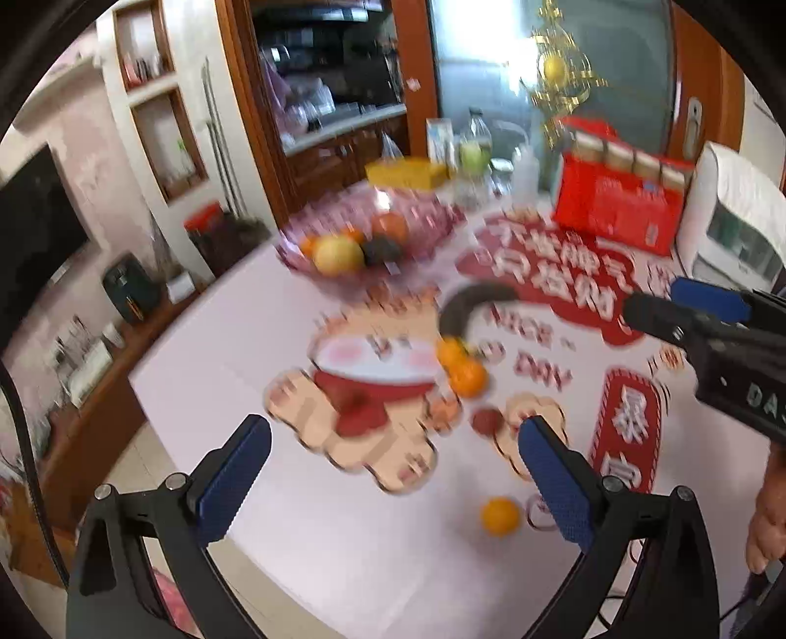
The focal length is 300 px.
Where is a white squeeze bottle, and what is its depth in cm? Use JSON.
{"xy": [525, 178], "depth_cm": 54.5}
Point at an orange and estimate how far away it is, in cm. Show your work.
Location: (467, 376)
Endpoints: (452, 389), (485, 369)
Size in pixels = √((485 - 452)² + (389 - 369)²) = 39 px
Real size ≈ 3.8 cm
Distance from the camera = focal length × real size / size in pixels = 300 × 3.8 / 39 = 29.2 cm
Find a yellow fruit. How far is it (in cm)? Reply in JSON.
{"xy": [500, 515], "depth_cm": 20.4}
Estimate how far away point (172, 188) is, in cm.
112.7
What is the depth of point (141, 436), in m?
1.10
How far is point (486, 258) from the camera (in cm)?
46.1
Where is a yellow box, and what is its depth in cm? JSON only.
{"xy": [418, 174], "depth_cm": 62.4}
